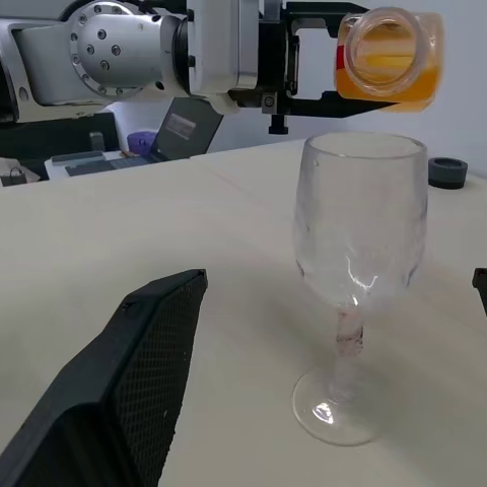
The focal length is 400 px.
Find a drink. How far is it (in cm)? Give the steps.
Position in the image: (392, 87)
Opposite edges: (337, 51), (442, 65)
Apparent size = sqrt((442 - 337)^2 + (65 - 51)^2) = 106 px
True size: about 5.9 cm
Distance = focal length * true size / apparent size = 400 * 5.9 / 106 = 22.3 cm
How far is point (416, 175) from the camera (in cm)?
18.5
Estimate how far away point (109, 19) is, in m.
0.252
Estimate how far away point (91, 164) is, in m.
1.109
